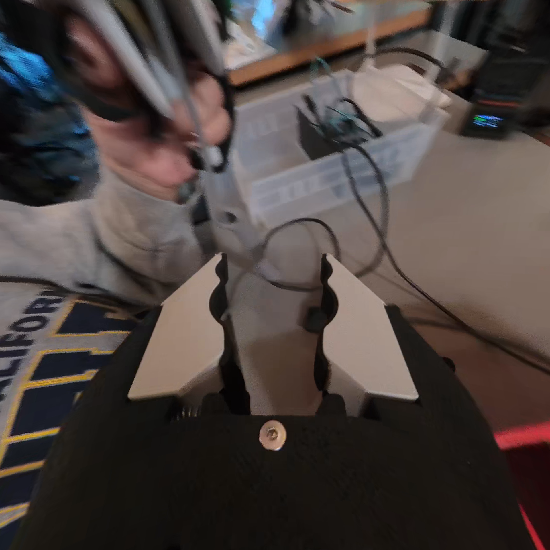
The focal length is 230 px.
depth check: the spot at (x=332, y=193) vs the spot at (x=205, y=96), which is farther -> The spot at (x=332, y=193)
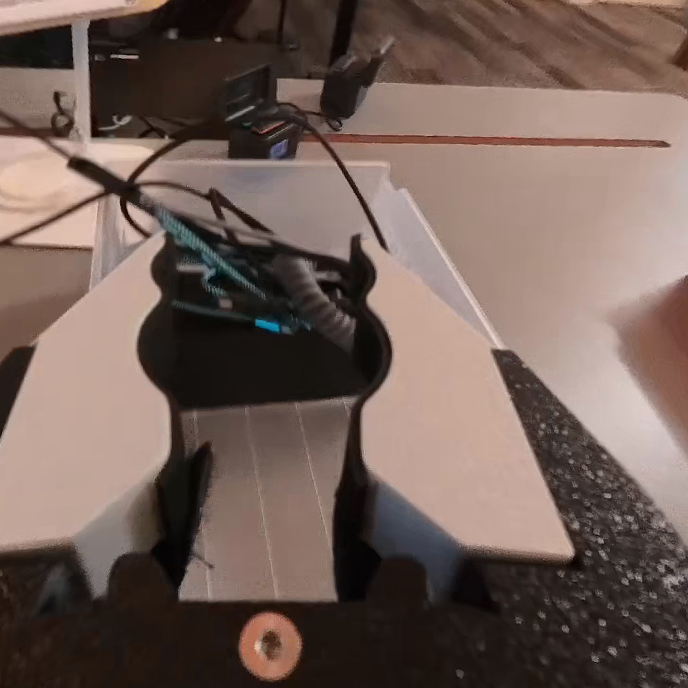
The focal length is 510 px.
depth check: the spot at (x=81, y=559) vs the spot at (x=112, y=353), which is farther -> The spot at (x=112, y=353)
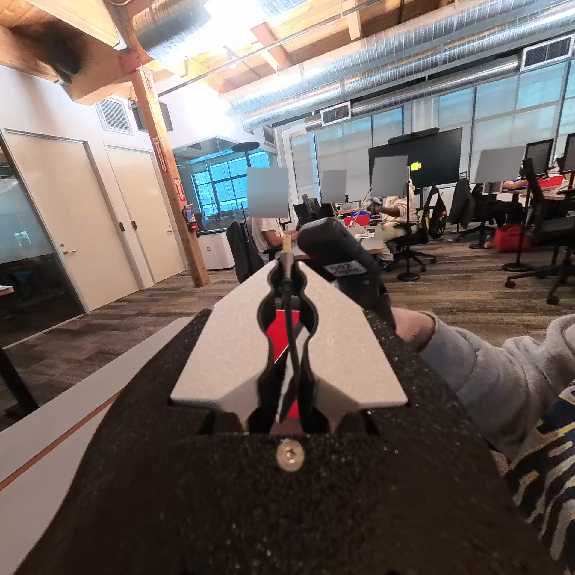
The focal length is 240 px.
depth check: the spot at (x=556, y=513) vs the spot at (x=365, y=390), which is farther -> The spot at (x=556, y=513)
